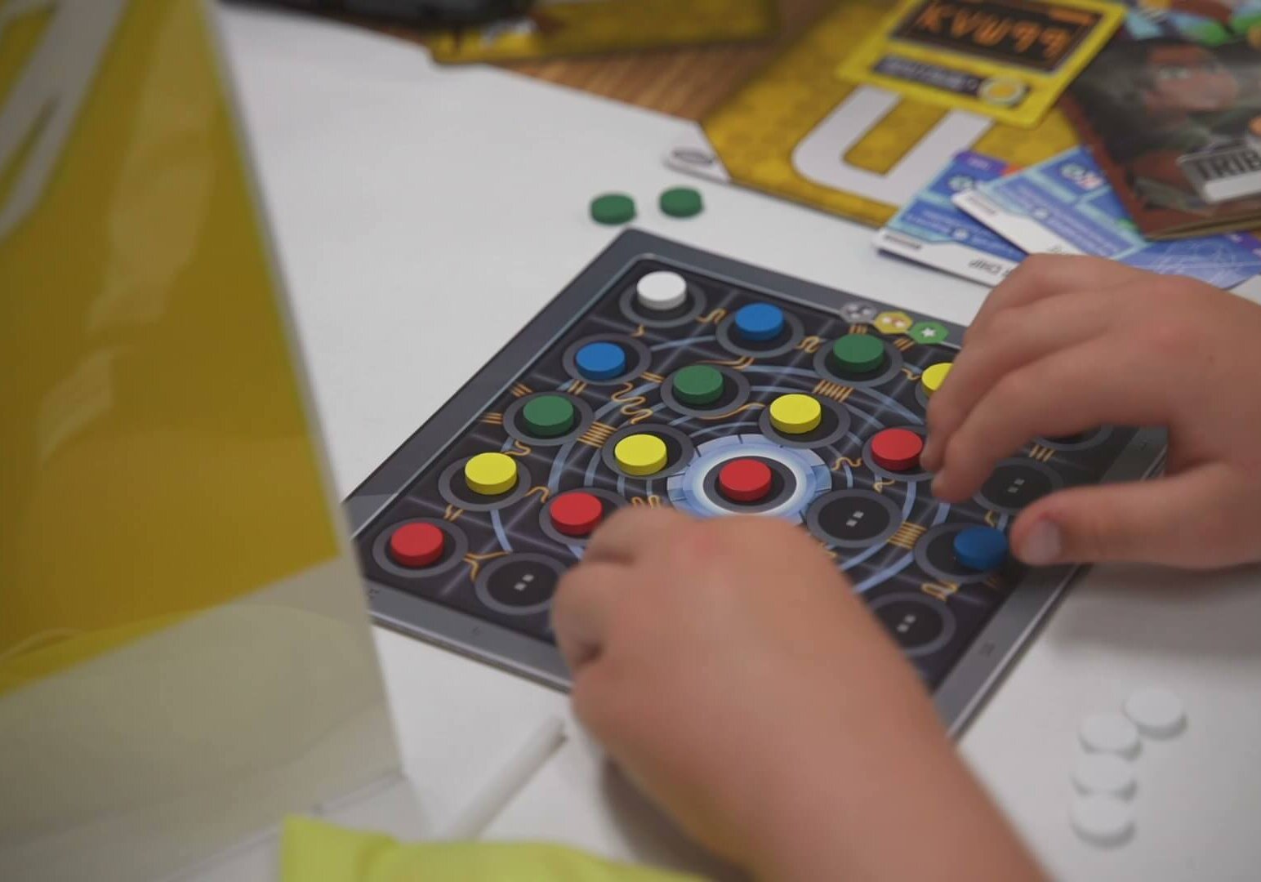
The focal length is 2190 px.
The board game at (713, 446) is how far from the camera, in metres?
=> 0.644 metres
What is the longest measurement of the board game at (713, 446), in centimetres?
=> 22.0 centimetres
